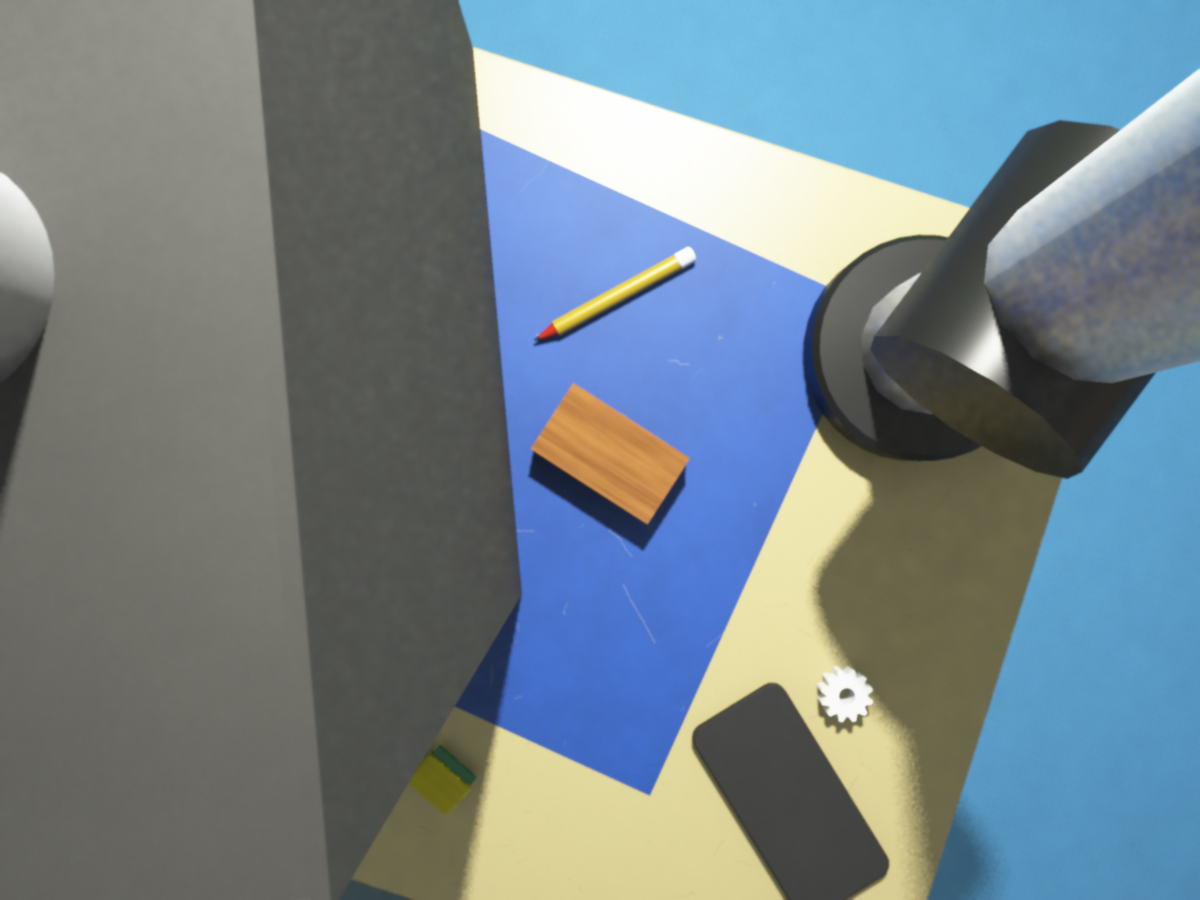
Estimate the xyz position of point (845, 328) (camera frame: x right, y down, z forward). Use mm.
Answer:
(151, -75, 615)

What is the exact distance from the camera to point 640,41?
1376mm

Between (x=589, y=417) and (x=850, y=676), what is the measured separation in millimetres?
232

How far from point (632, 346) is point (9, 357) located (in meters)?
0.487

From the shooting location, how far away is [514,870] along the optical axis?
0.646m

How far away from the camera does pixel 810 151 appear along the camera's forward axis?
4.507ft

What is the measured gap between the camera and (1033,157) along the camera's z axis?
428mm

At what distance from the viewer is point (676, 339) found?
0.650m

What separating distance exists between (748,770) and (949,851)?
2.905ft

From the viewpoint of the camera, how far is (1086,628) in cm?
136.5

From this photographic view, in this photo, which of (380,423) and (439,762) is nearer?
(380,423)

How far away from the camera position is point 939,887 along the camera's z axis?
53.57 inches

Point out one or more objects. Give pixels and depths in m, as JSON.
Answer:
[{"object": "pen", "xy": [619, 293], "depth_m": 0.640}, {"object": "block", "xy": [610, 453], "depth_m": 0.621}]

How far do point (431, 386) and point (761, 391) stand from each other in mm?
334

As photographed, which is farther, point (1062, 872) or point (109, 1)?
point (1062, 872)

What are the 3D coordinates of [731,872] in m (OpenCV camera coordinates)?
(0.085, 0.272, 0.646)

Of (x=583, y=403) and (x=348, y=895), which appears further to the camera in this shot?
(x=348, y=895)

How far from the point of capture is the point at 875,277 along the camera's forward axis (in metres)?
0.615
